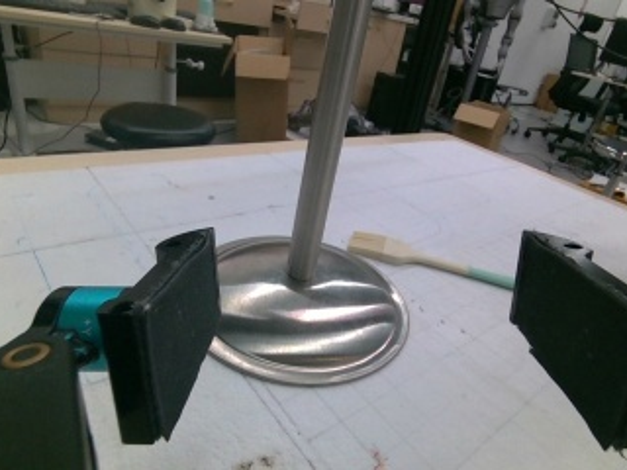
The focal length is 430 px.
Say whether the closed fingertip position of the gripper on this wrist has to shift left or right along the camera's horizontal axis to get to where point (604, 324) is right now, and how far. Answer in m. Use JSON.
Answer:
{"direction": "right", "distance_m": 0.038}

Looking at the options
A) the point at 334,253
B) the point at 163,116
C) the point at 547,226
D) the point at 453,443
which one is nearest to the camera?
the point at 453,443

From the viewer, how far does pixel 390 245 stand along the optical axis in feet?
1.174

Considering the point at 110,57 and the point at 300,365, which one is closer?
the point at 300,365

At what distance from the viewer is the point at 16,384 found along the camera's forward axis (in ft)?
0.180

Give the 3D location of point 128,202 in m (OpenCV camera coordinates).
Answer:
(-0.153, -0.027, 0.356)

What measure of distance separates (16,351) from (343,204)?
1.222 ft

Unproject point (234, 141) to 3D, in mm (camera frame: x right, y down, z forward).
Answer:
(-459, -540, 2483)

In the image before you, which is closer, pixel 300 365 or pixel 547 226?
pixel 300 365

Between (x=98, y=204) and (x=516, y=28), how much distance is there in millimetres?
3918

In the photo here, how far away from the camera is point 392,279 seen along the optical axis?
32.0 centimetres

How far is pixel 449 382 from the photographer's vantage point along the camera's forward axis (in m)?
0.235

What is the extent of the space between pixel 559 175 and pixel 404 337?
3.301 metres

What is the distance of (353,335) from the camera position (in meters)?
0.248

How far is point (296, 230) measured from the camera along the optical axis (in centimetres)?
25.3

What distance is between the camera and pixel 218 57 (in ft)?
8.454

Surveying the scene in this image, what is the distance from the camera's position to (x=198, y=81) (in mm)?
2588

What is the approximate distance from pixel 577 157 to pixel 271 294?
3.884 m

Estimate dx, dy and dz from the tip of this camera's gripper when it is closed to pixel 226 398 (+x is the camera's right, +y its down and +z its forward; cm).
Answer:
(-5.4, 7.1, 9.1)

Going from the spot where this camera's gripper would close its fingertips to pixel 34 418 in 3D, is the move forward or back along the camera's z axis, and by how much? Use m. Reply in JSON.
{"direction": "back", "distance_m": 0.064}

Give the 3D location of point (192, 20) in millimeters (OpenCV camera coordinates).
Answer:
(-475, -847, 1684)

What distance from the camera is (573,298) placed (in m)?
0.081

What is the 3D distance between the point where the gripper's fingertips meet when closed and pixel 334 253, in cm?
21.3

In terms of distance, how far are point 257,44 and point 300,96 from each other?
0.509m

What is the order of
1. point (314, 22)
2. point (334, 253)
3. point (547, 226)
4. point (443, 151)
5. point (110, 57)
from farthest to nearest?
point (314, 22), point (110, 57), point (443, 151), point (547, 226), point (334, 253)

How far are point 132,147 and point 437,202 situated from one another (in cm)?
96.8
